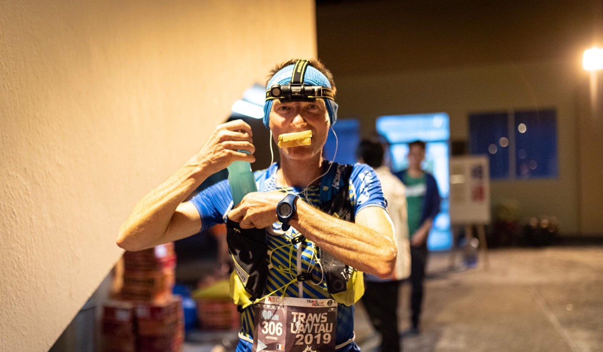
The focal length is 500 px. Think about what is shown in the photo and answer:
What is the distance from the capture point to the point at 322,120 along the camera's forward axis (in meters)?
1.72

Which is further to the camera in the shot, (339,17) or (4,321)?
(339,17)

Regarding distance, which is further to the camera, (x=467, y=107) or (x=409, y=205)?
(x=467, y=107)

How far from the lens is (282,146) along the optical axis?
1.63 meters

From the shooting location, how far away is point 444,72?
36.7 ft

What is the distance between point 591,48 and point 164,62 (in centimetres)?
229

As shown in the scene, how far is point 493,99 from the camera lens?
7.65 metres

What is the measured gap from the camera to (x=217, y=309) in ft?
18.2

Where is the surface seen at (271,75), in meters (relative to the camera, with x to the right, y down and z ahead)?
(-0.11, -0.38, 1.89)

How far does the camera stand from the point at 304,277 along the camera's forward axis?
1661 mm

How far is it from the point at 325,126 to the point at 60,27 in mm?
1041

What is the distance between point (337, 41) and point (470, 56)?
1.20 m

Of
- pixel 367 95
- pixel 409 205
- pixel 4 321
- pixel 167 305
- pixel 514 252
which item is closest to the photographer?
pixel 4 321

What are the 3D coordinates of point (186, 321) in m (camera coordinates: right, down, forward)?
(-1.32, 1.66, 5.72)

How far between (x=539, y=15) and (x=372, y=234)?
261 centimetres

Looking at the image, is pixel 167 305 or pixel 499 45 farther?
pixel 167 305

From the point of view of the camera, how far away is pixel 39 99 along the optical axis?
1.73 metres

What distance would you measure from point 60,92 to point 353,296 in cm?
129

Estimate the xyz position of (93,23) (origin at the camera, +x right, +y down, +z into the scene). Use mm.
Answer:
(-835, -614, 2004)

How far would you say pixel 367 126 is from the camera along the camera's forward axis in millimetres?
11883

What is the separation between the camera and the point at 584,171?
9.41 ft

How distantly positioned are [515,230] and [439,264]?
1487mm

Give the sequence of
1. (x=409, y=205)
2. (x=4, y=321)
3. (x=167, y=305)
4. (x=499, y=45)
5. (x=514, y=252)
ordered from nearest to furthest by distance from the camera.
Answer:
1. (x=4, y=321)
2. (x=499, y=45)
3. (x=167, y=305)
4. (x=409, y=205)
5. (x=514, y=252)
